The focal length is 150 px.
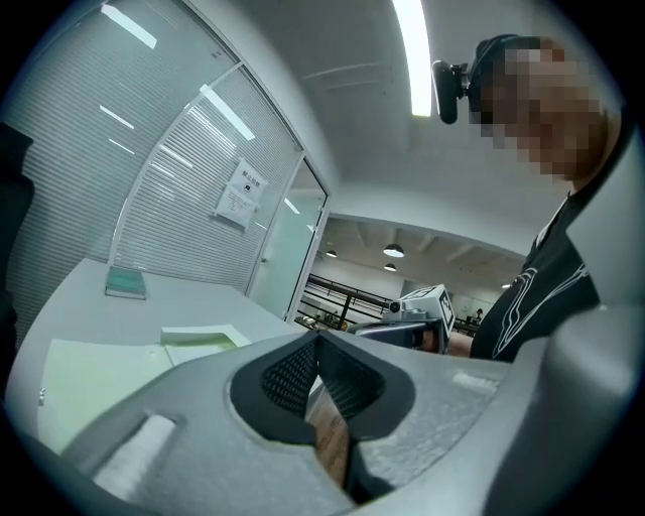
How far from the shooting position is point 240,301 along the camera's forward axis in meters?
0.909

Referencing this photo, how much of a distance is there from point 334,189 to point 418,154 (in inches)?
68.42

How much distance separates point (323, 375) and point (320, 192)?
2519mm

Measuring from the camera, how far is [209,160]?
809 mm

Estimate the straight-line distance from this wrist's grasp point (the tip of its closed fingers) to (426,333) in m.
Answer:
0.149

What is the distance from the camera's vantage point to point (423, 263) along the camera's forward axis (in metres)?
5.047

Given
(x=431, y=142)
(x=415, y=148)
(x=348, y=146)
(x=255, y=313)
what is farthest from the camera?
(x=348, y=146)

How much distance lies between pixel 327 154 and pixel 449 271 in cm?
571.0

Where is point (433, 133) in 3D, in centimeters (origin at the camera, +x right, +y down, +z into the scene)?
(178.2, -194.5, 167.7)

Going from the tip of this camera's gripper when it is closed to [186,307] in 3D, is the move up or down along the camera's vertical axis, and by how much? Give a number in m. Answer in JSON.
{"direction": "down", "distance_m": 0.179}

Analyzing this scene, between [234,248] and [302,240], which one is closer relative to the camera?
[234,248]

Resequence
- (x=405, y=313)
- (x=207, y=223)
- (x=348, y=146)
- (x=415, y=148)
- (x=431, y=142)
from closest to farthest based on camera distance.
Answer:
(x=405, y=313), (x=207, y=223), (x=431, y=142), (x=415, y=148), (x=348, y=146)

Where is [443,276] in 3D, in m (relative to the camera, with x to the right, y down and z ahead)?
(4.499, 0.747, 4.670)

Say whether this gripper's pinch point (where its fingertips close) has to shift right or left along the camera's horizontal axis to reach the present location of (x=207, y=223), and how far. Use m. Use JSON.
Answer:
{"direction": "left", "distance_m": 0.826}

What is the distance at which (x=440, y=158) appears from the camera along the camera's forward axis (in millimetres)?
2034

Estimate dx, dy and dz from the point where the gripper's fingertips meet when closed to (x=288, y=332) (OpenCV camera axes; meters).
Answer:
(-0.177, 0.344, 0.629)

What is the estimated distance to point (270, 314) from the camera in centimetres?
89.2

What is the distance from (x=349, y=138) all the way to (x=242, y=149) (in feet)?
7.101

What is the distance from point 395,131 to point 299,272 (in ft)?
9.132

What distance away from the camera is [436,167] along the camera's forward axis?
85.27 inches

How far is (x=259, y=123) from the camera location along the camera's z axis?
1.034 meters

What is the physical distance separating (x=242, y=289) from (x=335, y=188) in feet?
7.125

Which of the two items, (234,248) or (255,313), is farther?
(234,248)

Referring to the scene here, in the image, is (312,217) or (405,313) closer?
(405,313)

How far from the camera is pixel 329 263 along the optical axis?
20.968ft

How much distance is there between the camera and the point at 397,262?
5.342 m

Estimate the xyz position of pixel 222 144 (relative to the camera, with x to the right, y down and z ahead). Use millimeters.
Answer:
(-719, -815, 844)
